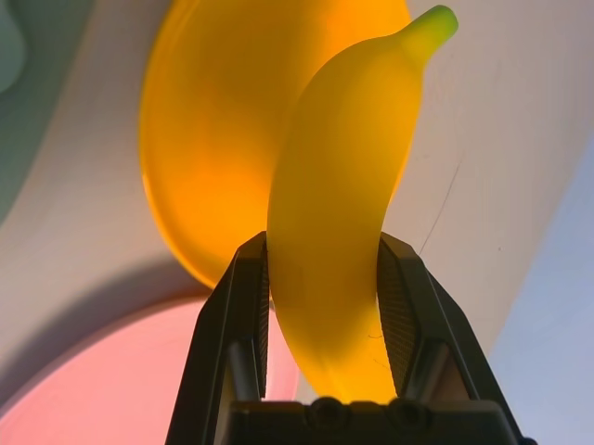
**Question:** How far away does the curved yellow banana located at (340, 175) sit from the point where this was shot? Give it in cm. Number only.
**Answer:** 10.3

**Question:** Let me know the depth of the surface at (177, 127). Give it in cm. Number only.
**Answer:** 15.7

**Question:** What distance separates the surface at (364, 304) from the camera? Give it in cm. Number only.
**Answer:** 11.7

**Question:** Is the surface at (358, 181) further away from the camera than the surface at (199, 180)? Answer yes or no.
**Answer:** No

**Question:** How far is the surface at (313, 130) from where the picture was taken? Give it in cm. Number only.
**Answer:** 10.1

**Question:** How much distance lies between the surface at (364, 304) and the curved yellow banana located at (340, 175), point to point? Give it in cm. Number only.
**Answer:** 4.3

